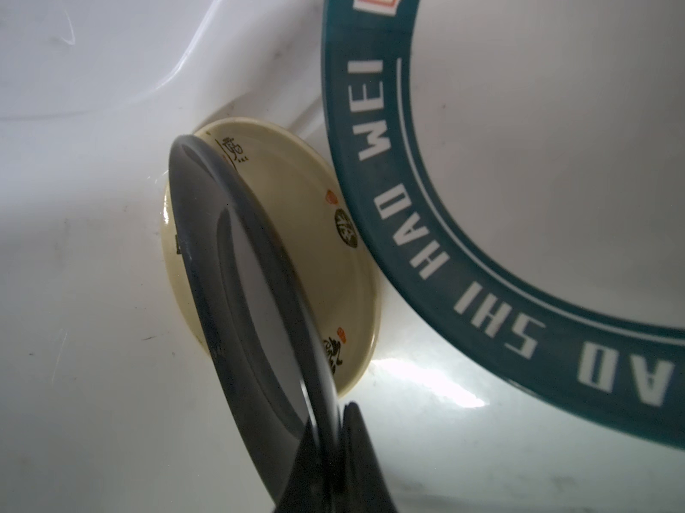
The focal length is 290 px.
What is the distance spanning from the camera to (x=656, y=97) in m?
0.069

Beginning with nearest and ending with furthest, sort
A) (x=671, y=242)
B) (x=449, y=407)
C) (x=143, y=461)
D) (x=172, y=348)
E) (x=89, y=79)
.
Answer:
1. (x=671, y=242)
2. (x=89, y=79)
3. (x=449, y=407)
4. (x=143, y=461)
5. (x=172, y=348)

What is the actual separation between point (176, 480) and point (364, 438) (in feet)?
0.527

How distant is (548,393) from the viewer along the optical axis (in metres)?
0.086

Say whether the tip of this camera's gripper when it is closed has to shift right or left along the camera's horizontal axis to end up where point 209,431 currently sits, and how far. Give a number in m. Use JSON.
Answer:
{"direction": "left", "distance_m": 0.086}

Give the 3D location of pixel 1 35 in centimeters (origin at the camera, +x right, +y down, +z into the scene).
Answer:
(-10.1, -6.1, 8.2)

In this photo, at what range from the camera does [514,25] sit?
7.6 cm

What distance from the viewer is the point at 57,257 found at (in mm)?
161

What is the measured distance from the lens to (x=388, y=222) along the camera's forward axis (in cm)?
9.8

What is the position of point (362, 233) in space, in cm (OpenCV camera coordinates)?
(0.7, -0.7, 9.9)

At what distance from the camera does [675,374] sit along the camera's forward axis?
76mm

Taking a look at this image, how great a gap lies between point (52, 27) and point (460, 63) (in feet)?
0.411

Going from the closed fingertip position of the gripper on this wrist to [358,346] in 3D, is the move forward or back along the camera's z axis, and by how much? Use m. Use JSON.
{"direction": "forward", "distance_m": 0.048}

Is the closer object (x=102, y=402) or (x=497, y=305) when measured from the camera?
(x=497, y=305)

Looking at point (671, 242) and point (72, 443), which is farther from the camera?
point (72, 443)

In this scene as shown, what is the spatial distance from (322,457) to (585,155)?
0.099 meters

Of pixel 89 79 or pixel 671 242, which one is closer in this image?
pixel 671 242

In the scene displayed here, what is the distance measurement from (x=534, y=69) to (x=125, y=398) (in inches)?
9.21

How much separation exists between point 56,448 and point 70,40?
0.171m

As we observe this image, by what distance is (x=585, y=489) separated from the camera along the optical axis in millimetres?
121

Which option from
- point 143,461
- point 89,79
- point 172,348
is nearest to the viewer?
point 89,79

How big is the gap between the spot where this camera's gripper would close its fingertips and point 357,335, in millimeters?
51

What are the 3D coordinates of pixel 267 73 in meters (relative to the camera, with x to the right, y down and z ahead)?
(-0.035, -0.080, 0.133)

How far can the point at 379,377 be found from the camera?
0.510 ft

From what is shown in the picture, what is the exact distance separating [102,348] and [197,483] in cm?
9.6

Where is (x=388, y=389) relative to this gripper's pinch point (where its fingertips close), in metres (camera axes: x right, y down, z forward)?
(0.028, 0.017, 0.060)

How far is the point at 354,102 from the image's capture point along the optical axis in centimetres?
9.2
